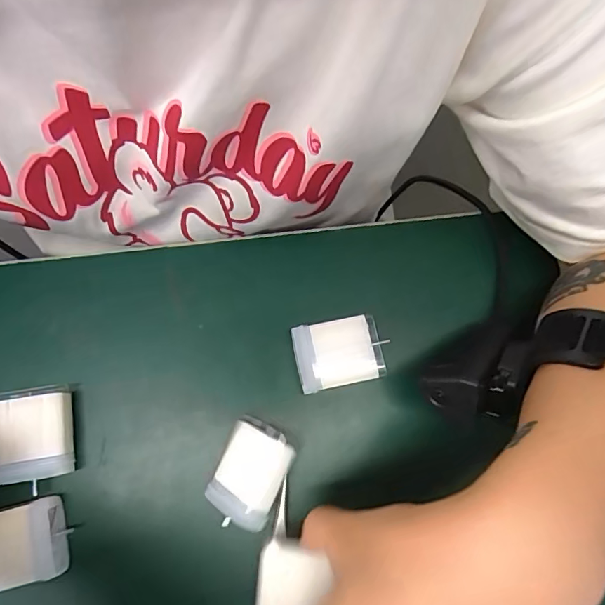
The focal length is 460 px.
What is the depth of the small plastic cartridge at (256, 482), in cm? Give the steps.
Edges: (270, 425), (227, 523)
Physical span ≈ 6.0 cm
Apparent span = √((270 − 227)² + (523 − 425)²) = 107 px
Distance = focal length × physical span ÷ apparent span = 460 × 6.0 ÷ 107 = 25.8 cm
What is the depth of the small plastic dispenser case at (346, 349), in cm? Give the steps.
Edges: (295, 360), (389, 341)
Physical span ≈ 6.0 cm
Apparent span = √((389 − 295)² + (360 − 341)²) = 96 px
Distance = focal length × physical span ÷ apparent span = 460 × 6.0 ÷ 96 = 28.8 cm
